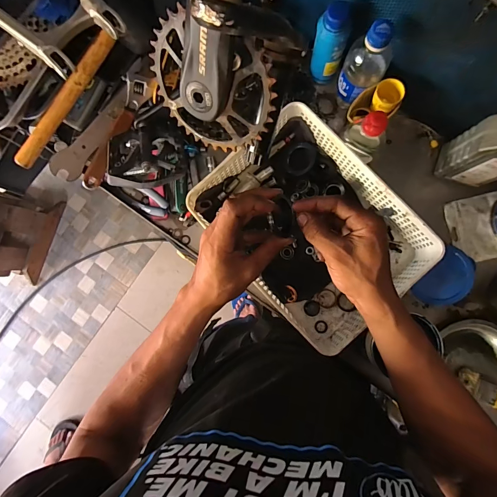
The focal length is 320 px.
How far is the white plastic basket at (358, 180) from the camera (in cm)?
52.5
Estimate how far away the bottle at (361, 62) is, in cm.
48.6
